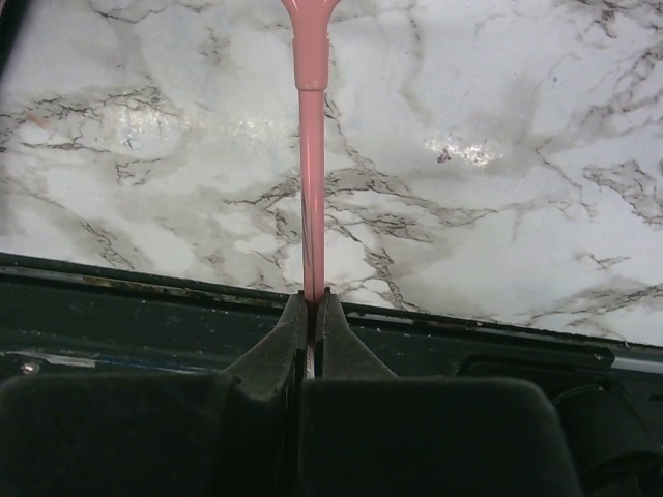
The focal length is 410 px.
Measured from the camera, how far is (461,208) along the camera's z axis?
0.785 ft

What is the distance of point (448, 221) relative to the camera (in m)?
0.24

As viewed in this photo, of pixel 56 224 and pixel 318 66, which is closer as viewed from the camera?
pixel 318 66

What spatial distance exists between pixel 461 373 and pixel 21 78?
0.32m

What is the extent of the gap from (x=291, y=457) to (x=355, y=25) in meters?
0.19

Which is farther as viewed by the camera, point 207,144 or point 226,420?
point 207,144

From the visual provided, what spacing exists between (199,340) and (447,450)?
290mm

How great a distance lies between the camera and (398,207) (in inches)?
9.42

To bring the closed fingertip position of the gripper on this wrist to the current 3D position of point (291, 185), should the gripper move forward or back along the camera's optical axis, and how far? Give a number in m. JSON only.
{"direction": "forward", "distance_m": 0.084}

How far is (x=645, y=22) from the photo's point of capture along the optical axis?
0.19m

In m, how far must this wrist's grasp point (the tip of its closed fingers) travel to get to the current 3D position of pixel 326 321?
0.04

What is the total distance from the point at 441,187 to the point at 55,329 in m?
0.29

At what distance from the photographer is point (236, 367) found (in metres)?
0.09

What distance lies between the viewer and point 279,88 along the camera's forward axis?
206mm

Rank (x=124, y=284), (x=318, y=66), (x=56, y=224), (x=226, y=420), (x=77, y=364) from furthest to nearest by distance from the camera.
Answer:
(x=77, y=364) → (x=124, y=284) → (x=56, y=224) → (x=318, y=66) → (x=226, y=420)

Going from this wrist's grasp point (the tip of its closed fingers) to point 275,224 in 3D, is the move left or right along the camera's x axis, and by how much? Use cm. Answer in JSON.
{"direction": "left", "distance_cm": 3.0}

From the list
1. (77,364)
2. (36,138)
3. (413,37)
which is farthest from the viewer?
(77,364)

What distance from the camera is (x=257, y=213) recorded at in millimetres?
242

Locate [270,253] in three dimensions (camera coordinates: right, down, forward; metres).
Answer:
(-0.040, 0.002, 0.256)

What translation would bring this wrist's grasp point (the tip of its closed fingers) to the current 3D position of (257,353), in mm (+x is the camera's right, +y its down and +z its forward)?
(-11, 4, -57)

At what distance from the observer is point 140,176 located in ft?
0.76

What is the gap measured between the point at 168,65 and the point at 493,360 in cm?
28.3

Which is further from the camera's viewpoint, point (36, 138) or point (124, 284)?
point (124, 284)

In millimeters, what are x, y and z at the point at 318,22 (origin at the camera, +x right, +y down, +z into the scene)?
(-4, -57, 100)

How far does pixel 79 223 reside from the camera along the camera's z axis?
24.7cm

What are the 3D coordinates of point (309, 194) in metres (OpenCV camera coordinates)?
(-0.008, -0.017, 0.122)

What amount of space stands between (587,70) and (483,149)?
60 mm
